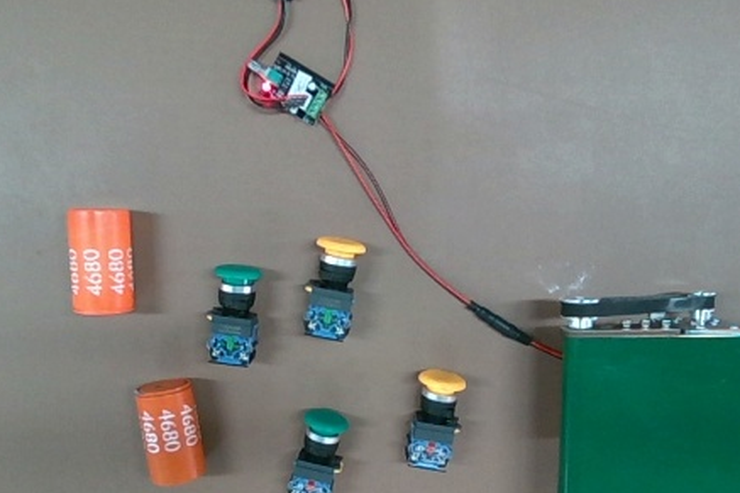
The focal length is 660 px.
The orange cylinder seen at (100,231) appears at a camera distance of 49.5 cm.
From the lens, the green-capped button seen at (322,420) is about 53.6 cm away.
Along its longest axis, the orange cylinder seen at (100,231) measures 7.9 cm.
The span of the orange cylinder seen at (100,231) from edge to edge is 4.6 cm.
